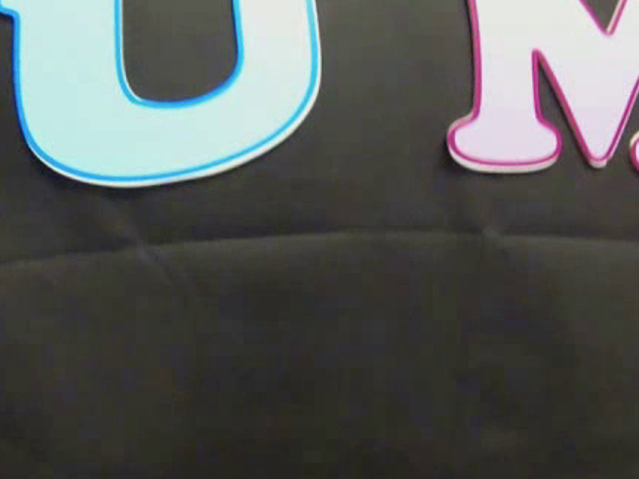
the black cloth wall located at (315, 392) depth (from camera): 19.7 inches
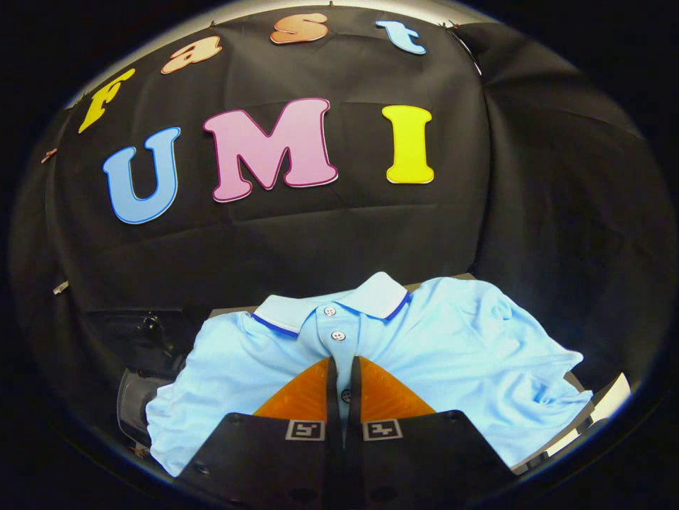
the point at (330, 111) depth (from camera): 21.1 inches
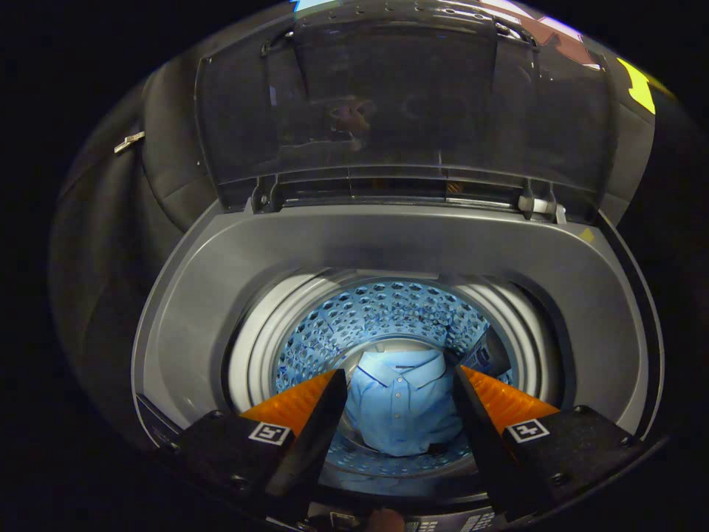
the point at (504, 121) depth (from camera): 4.2 inches
